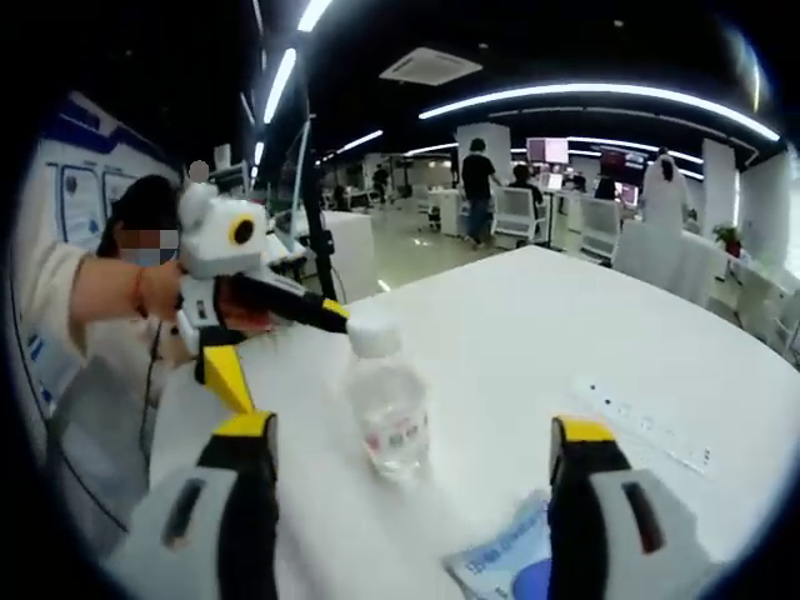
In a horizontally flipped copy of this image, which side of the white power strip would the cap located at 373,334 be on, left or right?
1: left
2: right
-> 2
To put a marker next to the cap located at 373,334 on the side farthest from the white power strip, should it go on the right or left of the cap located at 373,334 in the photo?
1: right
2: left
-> 2
